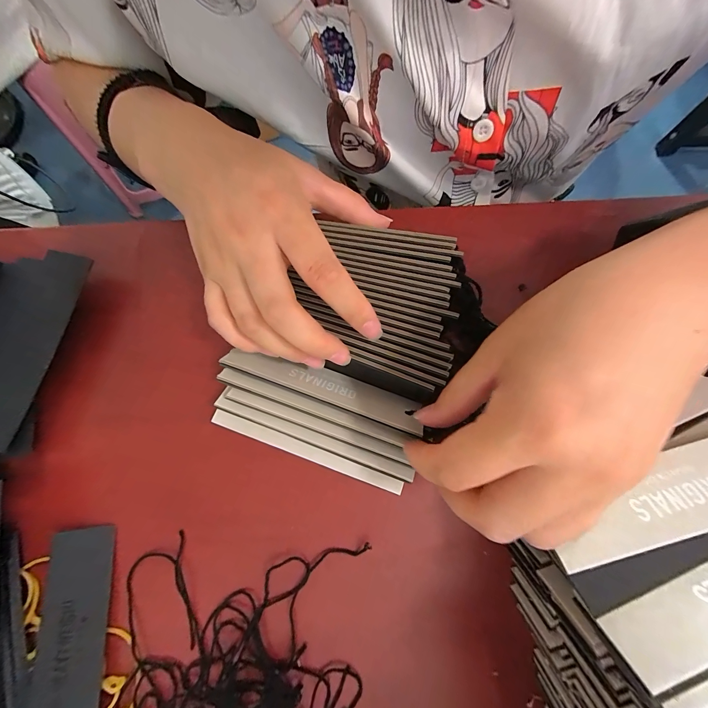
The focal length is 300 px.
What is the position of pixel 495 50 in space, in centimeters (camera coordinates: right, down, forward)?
(8.1, -17.4, 17.2)

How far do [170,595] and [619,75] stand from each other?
1.229ft

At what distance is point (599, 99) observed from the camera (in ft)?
0.551

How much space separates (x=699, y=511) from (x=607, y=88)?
21.2 cm

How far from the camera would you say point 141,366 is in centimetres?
21.3

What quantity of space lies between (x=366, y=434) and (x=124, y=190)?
1.385 meters

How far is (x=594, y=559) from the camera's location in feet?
0.410

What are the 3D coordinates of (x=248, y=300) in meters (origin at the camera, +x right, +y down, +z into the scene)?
(-0.052, -0.026, 0.149)

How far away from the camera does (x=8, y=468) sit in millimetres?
174

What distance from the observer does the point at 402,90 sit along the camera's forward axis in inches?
7.59

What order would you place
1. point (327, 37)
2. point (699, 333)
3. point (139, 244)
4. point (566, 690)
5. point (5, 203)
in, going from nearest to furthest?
1. point (699, 333)
2. point (566, 690)
3. point (327, 37)
4. point (139, 244)
5. point (5, 203)

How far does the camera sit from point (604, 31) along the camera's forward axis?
14.6cm

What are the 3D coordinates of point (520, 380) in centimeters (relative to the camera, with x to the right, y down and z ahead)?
(5.9, 0.9, 10.7)

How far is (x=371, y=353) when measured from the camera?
180 millimetres

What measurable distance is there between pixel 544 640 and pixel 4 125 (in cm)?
229.3

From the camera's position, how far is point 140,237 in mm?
228

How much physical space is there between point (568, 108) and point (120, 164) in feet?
0.993

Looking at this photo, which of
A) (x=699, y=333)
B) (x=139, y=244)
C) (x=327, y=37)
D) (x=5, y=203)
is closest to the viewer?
(x=699, y=333)

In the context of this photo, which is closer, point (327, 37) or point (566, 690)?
point (566, 690)

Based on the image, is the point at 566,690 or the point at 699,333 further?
the point at 566,690

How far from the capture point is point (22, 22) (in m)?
0.697

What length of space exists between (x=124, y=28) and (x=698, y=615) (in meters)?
0.415
